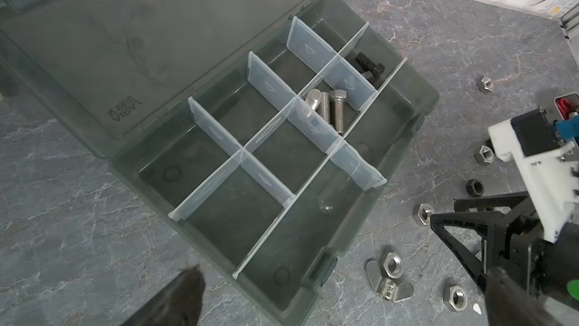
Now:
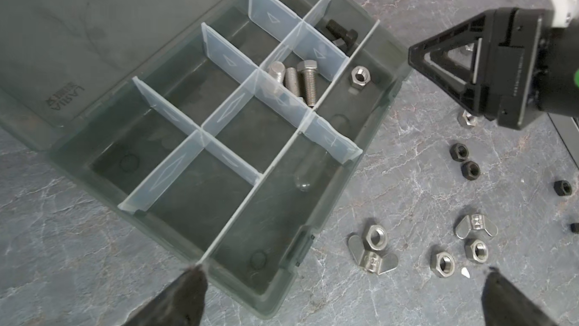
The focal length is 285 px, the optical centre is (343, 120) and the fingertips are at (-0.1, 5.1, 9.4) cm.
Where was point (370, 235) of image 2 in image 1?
[388, 262]
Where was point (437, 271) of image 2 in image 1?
[450, 305]
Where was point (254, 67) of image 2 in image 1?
[293, 95]
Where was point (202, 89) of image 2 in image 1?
[235, 109]
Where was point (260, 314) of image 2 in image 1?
out of view
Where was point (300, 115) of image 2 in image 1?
[330, 141]
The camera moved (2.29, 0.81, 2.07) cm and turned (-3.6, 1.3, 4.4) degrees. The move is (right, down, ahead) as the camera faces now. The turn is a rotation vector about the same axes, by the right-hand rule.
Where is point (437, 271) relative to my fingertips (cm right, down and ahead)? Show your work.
Match in image 1: (450, 305)
Lens distortion: small, but non-square pixels can throw off triangulation
Depth ≈ 31.2 cm
Right of the camera ≈ 10.3 cm
Down from the camera ≈ 15.5 cm
Offset = (right, down, depth) − fingertips = (10.3, 15.5, 31.2) − (-0.1, 5.1, 9.4) = (10.4, 10.4, 21.8) cm
Between the fingers? no
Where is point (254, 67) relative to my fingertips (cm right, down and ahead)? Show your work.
Match in image 1: (293, 95)
Lens distortion: small
With the camera's turn undone = (293, 95) rotated by (3.6, -1.3, -4.4) degrees = (283, 81)
Disparity in x = 283 − 254 = 29 px
Pixels from centre = 283 − 343 = -60 px
Depth = (focal length × move right − pixels from centre × move ahead) ÷ disparity = (285 × 2.29 − (-60) × 2.07) ÷ 29 = (652.65 − (-124.2)) ÷ 29 = 776.85 ÷ 29 = 26.8 cm
Right of the camera ≈ -8.4 cm
Down from the camera ≈ -4.7 cm
Offset = (right, down, depth) − fingertips = (-8.4, -4.7, 26.8) − (-0.1, 5.1, 9.4) = (-8.3, -9.8, 17.4) cm
Between the fingers? no
